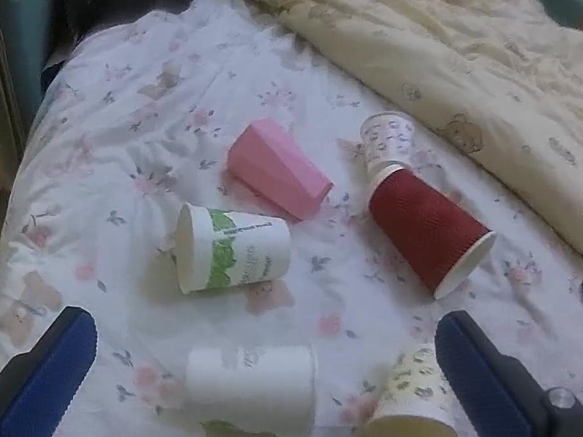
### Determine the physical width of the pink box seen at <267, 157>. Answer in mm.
58 mm

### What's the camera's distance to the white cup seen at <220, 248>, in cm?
Maybe 28.8 cm.

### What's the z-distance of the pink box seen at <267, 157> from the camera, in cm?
About 37.9 cm from the camera.

